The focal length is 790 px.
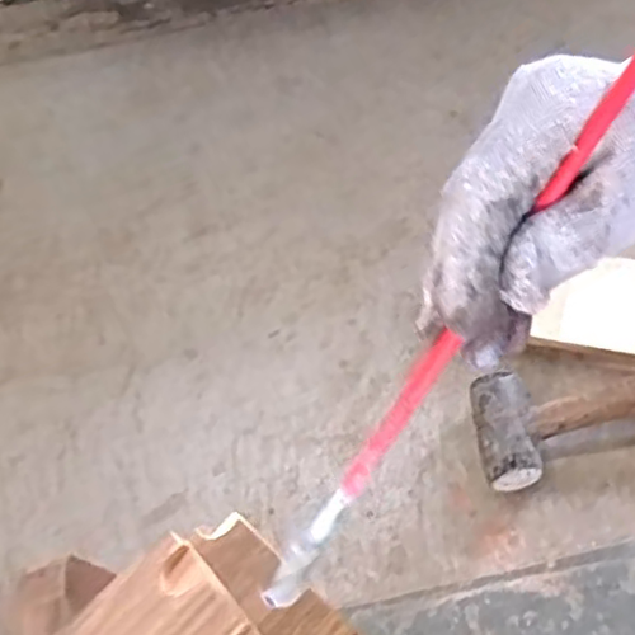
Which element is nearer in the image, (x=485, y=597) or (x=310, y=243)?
(x=485, y=597)

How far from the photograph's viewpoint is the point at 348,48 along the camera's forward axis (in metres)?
1.087

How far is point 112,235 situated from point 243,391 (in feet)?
0.932

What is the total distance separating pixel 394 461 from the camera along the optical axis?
760 millimetres

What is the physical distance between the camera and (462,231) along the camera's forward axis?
240 mm

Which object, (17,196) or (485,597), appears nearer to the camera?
(485,597)

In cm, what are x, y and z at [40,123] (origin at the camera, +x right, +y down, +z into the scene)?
(-35.4, -25.9, 113.9)

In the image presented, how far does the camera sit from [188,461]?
825mm

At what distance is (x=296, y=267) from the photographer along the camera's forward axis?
91.5 centimetres

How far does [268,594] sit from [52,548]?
597 mm

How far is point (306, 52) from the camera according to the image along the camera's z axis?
1.097 metres

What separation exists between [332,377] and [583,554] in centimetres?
30.5

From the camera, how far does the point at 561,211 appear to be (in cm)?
23.8

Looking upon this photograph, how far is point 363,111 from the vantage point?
1013 mm

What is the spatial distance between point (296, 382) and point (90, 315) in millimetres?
261

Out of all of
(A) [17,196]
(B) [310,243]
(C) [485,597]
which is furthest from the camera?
(A) [17,196]

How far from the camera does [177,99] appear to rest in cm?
111.1

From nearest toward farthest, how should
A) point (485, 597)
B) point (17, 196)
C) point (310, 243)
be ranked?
point (485, 597) < point (310, 243) < point (17, 196)

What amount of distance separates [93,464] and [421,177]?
46.7 centimetres

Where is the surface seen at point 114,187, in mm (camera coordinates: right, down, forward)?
(-242, -165, 1060)

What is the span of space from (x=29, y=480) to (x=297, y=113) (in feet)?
1.719

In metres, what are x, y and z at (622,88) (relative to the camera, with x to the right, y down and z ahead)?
(0.096, -0.072, 0.232)
